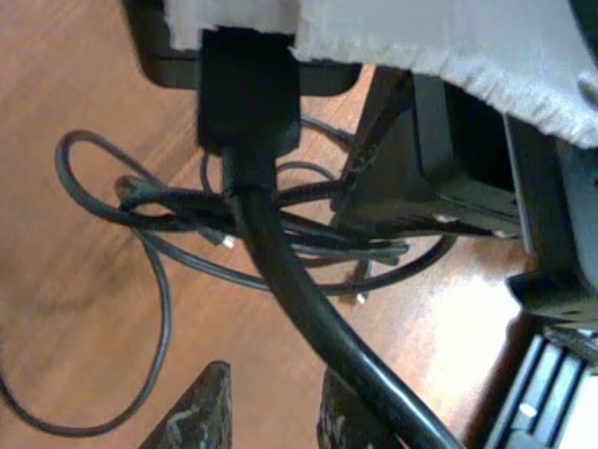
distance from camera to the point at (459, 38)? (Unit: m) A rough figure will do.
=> 0.07m
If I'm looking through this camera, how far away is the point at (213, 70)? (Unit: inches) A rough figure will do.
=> 3in
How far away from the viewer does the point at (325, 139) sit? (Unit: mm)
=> 484mm
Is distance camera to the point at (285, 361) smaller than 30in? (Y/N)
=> Y
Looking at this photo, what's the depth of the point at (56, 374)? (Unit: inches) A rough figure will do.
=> 16in
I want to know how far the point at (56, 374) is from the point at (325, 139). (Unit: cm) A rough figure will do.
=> 30cm
